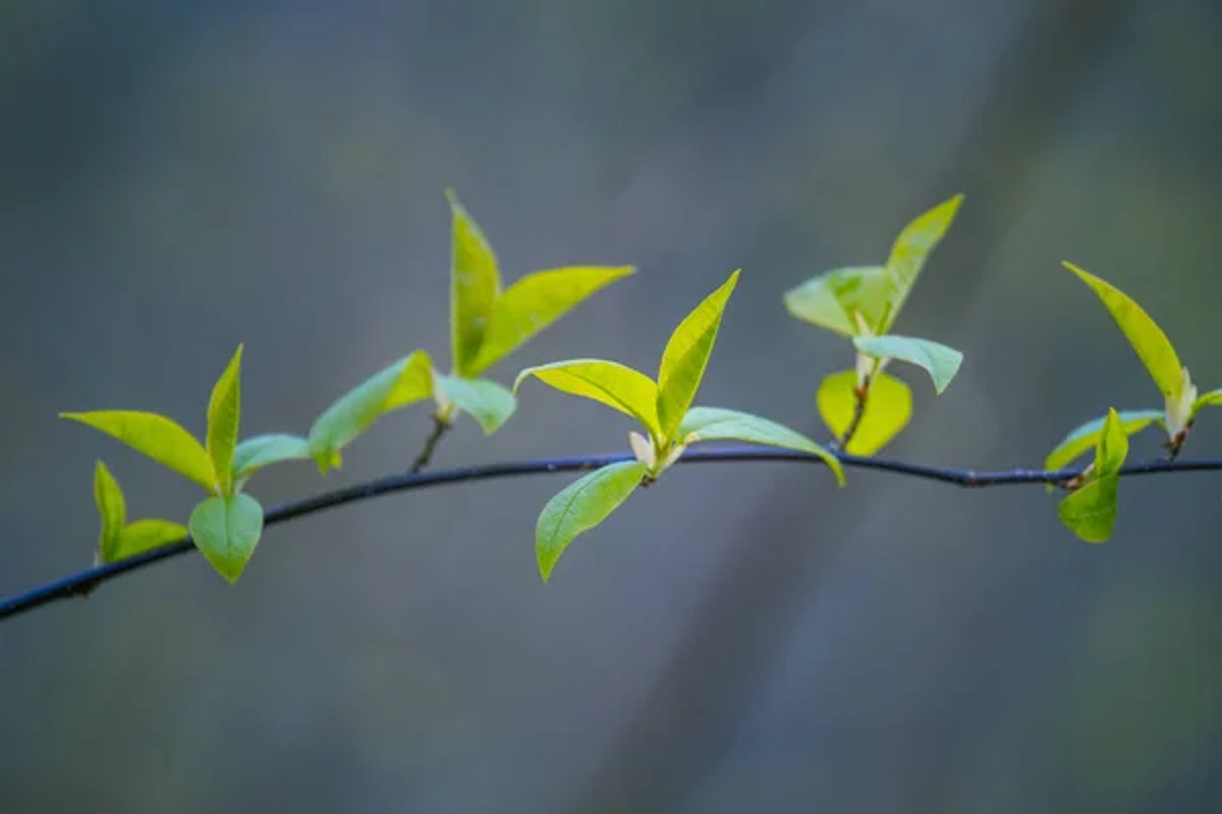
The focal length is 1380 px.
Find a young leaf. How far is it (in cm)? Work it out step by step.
Position in the image: (469, 287)
Edges: (457, 196), (467, 375)
Apparent size = √((467 − 457)² + (375 − 196)²) = 179 px
True size ≈ 3.3 cm
Depth = focal length × true size ÷ apparent size = 1380 × 3.3 ÷ 179 = 25.4 cm
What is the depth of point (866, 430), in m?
0.256
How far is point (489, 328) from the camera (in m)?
0.254
